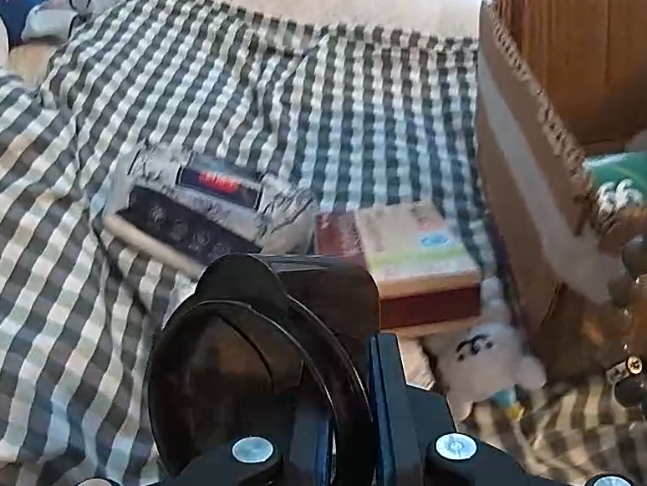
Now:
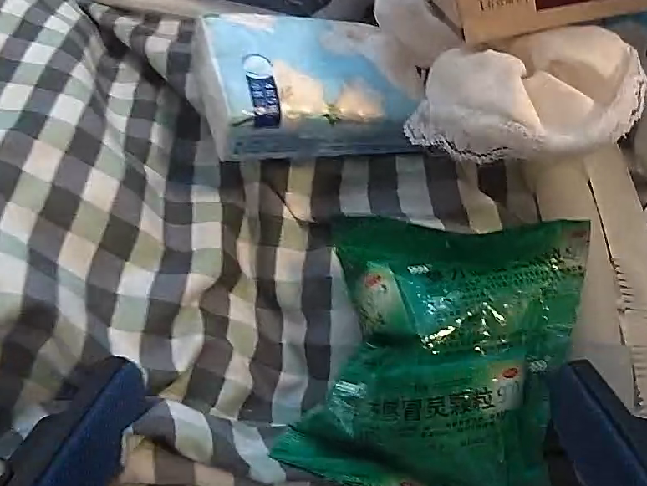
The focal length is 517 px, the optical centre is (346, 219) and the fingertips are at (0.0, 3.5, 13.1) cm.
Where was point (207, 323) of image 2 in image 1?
[160, 472]
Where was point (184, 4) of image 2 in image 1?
[166, 252]
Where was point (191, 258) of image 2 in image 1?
[155, 434]
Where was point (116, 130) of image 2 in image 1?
[117, 344]
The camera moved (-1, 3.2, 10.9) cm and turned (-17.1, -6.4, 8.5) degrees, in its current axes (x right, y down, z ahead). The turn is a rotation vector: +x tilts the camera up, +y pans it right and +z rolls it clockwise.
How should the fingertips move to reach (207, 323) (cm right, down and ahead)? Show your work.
In image 1: (160, 472)
Lens distortion: too large to triangulate
Estimated depth ≈ 13.7 cm
Right of the camera = (x - centre x) × depth / focal length = (207 - 346) × 13.7 / 517 = -3.7 cm
Down from the camera = (y - centre y) × depth / focal length = (323 - 219) × 13.7 / 517 = 2.8 cm
From the fingertips = (right, down, depth) - fingertips = (-3.7, 2.8, 13.7) - (0.0, 3.5, 13.1) = (-3.7, -0.7, 0.6) cm
Between the fingers? maybe
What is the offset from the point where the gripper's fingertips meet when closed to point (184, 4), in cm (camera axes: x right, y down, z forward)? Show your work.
In image 1: (166, 252)
Lens distortion: too large to triangulate
Estimated depth ≈ 19.1 cm
Right of the camera ≈ -6.6 cm
Down from the camera ≈ -8.8 cm
From the fingertips = (right, down, depth) - fingertips = (-6.6, -8.8, 19.1) - (0.0, 3.5, 13.1) = (-6.6, -12.3, 6.0) cm
Between the fingers? no
